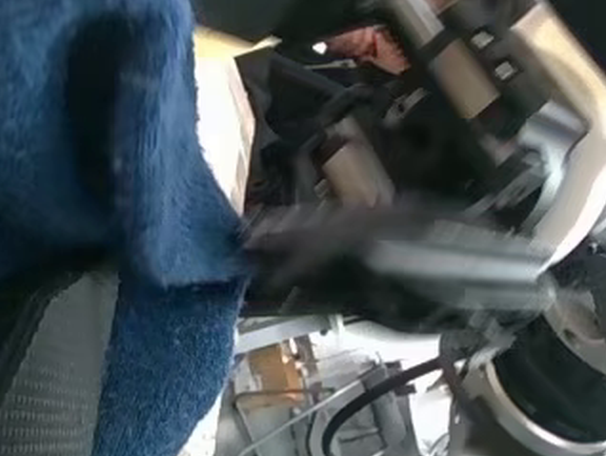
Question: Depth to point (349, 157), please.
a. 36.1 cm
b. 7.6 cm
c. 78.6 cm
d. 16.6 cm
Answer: d

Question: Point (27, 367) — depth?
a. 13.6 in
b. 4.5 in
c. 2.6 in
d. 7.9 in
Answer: c

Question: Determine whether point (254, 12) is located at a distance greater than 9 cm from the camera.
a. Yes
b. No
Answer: a

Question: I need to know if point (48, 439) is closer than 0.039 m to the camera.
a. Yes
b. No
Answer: b

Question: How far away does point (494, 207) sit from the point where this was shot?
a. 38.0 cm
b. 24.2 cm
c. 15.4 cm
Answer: c

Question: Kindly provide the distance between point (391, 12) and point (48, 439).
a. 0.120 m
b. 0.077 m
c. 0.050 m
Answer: a

